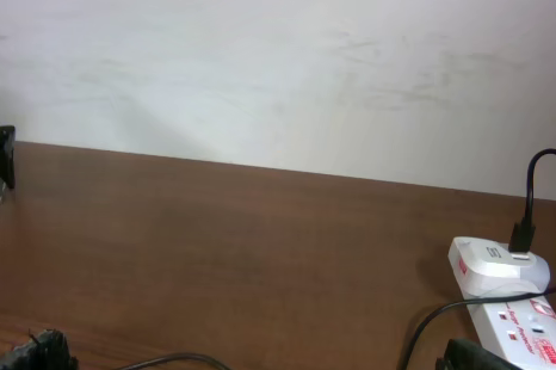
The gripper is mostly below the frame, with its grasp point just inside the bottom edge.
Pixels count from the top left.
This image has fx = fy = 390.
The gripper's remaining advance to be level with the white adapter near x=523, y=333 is 163 mm.
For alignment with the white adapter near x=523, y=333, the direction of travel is right.
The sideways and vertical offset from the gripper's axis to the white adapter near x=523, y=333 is 206 mm to the right and 141 mm down.
